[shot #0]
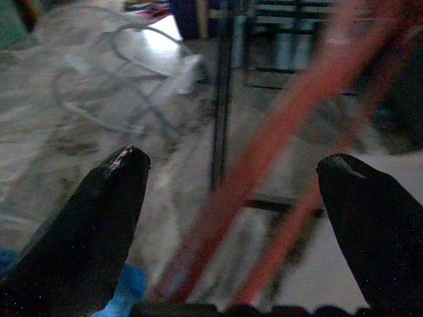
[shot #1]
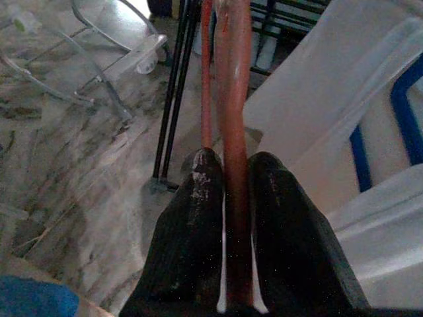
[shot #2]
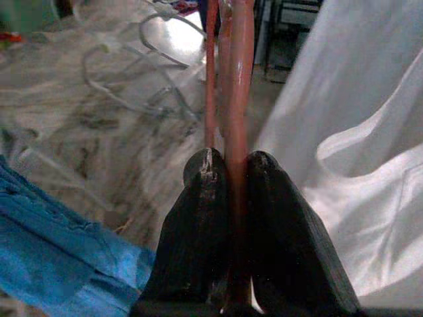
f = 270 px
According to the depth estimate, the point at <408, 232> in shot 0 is 0.061 metres from the camera.
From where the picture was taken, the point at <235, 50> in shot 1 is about 0.085 metres away.
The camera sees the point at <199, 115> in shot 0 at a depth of 1.101 metres.
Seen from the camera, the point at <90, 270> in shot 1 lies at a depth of 0.682 metres.
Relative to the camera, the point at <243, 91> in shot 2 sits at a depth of 0.079 metres.
